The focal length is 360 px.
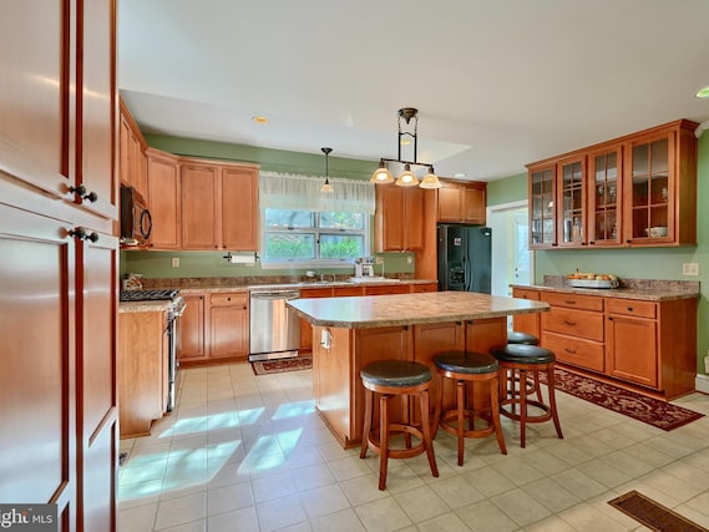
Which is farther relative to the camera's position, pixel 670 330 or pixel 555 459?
pixel 670 330

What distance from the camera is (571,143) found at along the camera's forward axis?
3.77 metres

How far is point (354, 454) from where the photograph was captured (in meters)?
2.29

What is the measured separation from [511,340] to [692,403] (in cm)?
176

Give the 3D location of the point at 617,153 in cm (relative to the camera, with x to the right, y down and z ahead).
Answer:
(270, -115, 359)

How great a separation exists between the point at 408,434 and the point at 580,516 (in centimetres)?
96

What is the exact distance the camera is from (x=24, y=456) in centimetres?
67

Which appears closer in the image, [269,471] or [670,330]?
[269,471]

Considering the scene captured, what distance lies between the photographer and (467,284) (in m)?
5.43

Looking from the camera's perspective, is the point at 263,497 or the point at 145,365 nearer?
the point at 263,497

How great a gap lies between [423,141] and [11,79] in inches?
160

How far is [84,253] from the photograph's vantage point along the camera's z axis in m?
0.95

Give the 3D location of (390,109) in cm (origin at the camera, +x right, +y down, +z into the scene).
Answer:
(30, -130, 297)

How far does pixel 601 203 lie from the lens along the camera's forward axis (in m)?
3.78

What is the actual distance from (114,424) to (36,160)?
37.3 inches

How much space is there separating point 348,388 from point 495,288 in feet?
14.1

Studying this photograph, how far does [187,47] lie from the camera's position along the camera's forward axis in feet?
7.06

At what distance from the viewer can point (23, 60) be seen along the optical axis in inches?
25.8

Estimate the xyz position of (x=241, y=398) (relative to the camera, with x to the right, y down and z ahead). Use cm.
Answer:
(-100, 118, 326)

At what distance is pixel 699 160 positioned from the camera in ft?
10.5

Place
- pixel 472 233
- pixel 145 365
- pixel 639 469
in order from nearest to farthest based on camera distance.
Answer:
pixel 639 469 < pixel 145 365 < pixel 472 233

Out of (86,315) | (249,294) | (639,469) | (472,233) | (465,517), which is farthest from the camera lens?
(472,233)

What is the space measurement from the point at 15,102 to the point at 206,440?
2429mm
